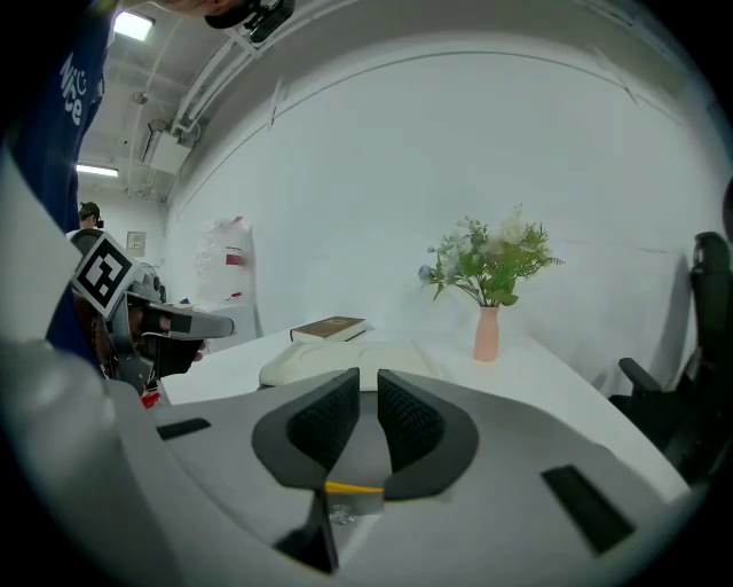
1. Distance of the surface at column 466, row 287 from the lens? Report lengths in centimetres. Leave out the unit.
38.3
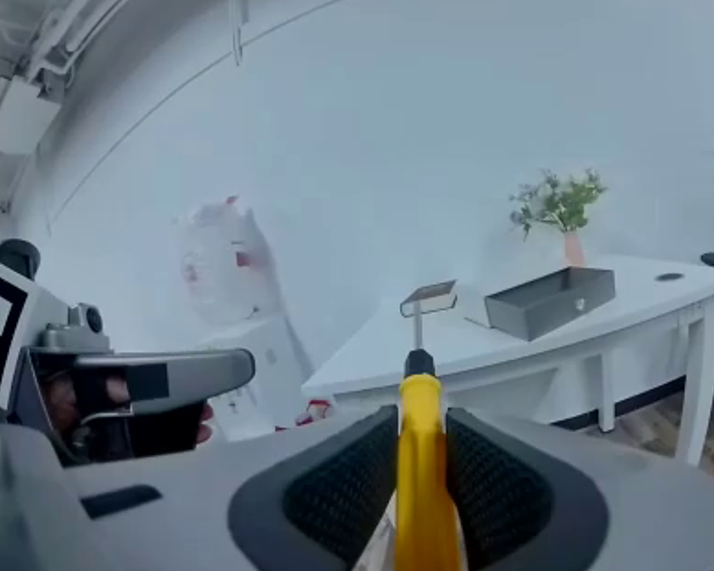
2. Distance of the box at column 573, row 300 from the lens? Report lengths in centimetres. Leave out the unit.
38.2
